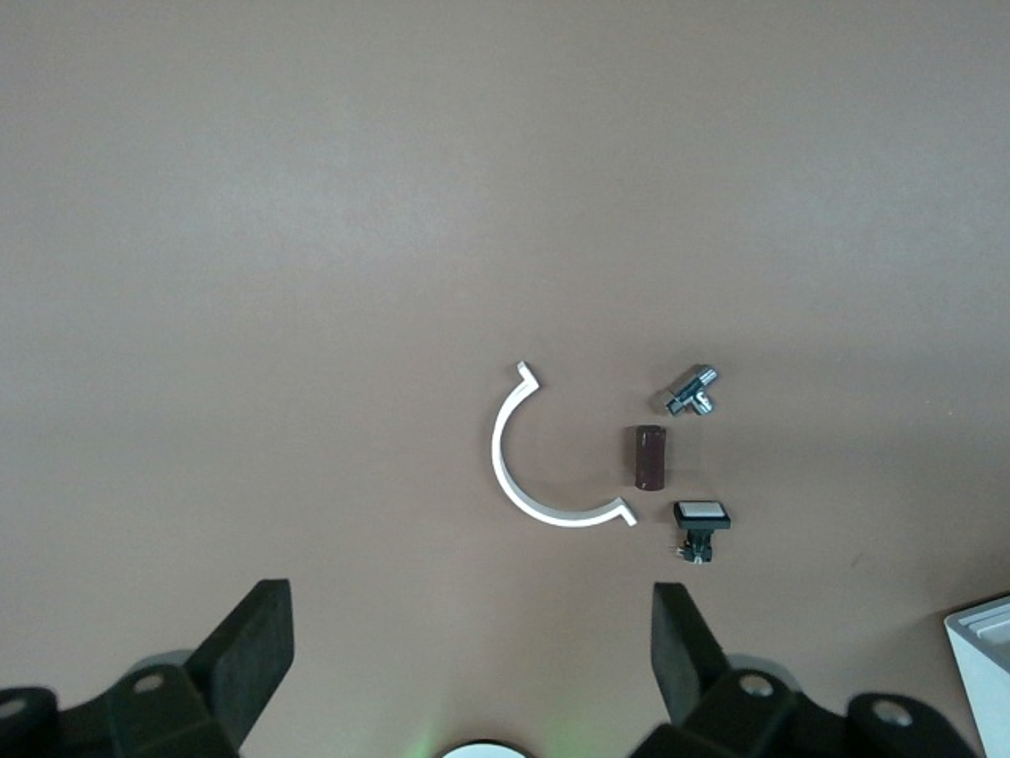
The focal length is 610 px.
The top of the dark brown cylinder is 0.023 m above the table.
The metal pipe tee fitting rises 0.016 m from the table.
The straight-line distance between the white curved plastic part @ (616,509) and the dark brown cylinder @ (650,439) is 0.081 m.
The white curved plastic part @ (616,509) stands 0.023 m high.
